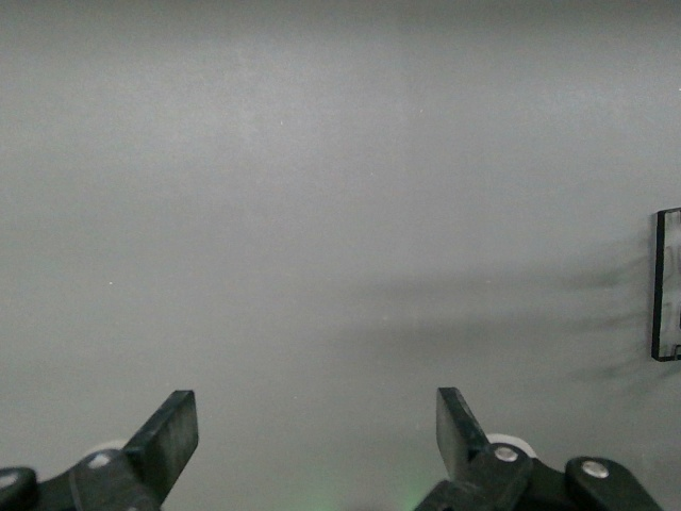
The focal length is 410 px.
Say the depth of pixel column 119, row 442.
634mm
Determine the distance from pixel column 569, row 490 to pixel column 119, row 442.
708mm
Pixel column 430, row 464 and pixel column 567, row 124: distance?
542mm
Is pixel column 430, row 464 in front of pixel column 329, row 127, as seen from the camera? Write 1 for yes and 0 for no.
0
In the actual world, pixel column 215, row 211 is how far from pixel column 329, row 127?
194mm
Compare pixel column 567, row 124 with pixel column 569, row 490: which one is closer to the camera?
Pixel column 569, row 490
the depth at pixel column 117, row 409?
625mm
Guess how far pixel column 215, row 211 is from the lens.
570mm
